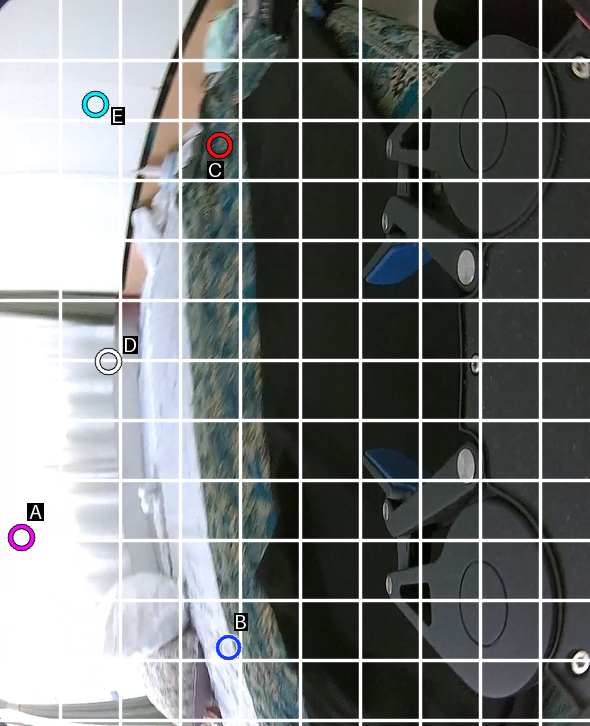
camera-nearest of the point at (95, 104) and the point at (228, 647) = the point at (228, 647)
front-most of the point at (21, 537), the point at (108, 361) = the point at (21, 537)
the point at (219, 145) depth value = 21.1 inches
